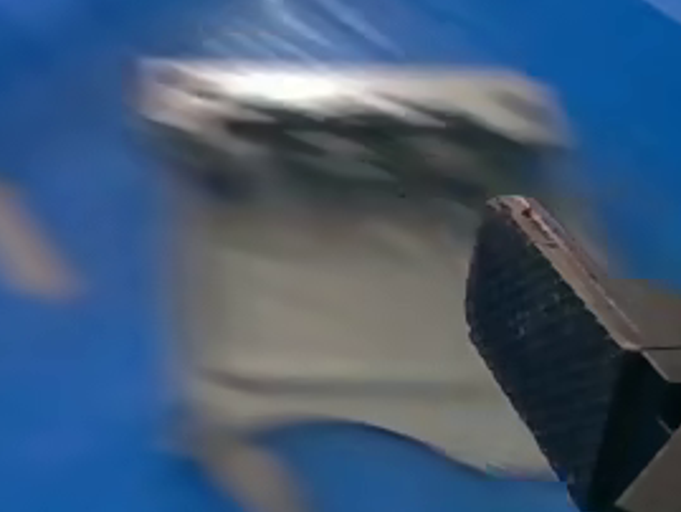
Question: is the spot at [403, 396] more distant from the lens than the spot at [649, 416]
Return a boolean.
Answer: true

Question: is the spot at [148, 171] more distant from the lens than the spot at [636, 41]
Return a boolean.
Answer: false

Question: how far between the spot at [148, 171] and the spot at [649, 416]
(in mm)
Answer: Around 230 millimeters.

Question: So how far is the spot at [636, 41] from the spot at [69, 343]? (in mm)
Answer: About 230 millimeters apart.

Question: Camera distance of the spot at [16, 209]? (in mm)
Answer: Close to 314 millimeters.

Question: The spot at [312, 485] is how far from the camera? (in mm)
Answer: The spot at [312, 485] sits about 282 millimeters away.

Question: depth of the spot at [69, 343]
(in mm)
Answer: 292 millimeters from the camera.

